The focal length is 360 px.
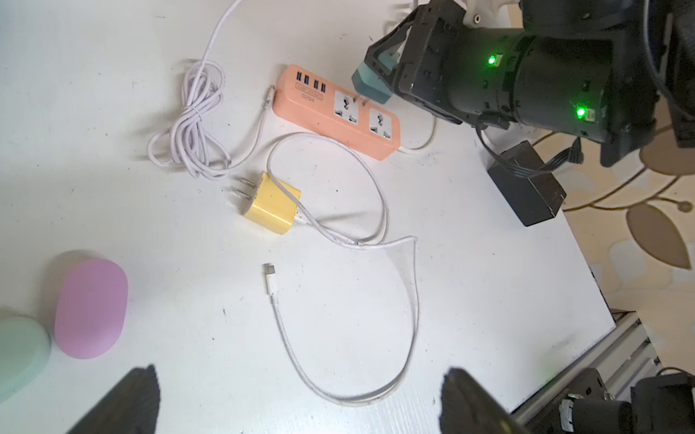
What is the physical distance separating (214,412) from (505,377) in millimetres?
343

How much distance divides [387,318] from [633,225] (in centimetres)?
53.8

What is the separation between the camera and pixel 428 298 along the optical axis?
430 millimetres

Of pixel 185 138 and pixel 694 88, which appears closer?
pixel 694 88

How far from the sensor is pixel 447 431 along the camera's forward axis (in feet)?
0.328

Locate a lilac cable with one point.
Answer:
(196,130)

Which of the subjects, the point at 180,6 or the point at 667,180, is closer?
the point at 180,6

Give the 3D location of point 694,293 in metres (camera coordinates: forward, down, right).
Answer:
(0.648, 0.106, 0.531)

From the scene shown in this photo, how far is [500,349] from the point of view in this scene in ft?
1.555

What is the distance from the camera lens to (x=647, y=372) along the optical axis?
65.0 centimetres

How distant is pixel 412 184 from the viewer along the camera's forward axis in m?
0.475

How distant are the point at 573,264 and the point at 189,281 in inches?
23.63

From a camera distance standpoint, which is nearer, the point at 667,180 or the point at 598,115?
the point at 598,115

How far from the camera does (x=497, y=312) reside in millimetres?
493

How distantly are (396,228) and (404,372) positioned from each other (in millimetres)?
143

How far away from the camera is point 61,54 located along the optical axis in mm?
266

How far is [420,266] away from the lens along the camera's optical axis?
17.27 inches

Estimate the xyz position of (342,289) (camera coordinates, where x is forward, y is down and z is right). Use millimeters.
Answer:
(367, 66, -8)
